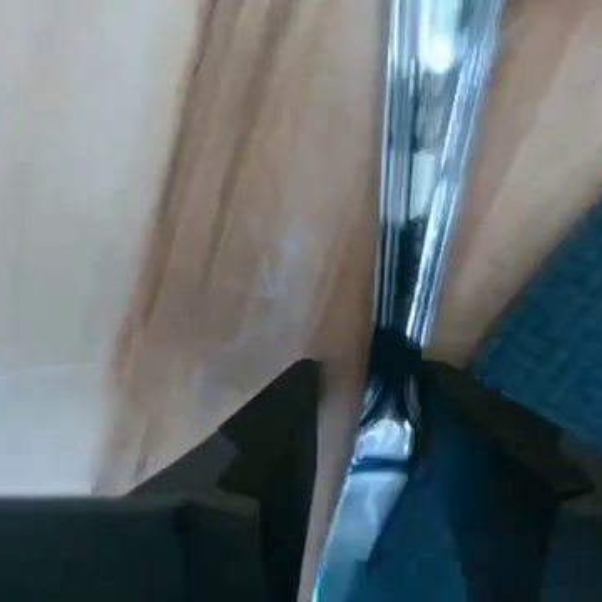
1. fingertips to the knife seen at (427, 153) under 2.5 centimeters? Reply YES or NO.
NO.
